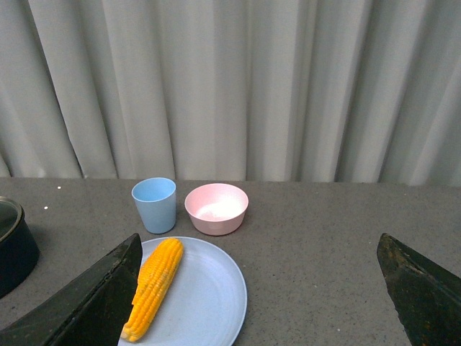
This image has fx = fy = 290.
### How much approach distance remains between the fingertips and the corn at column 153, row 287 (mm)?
176mm

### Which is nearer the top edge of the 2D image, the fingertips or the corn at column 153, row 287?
The fingertips

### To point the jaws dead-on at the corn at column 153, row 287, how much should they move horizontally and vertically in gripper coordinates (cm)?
Left 11.0cm, down 24.4cm

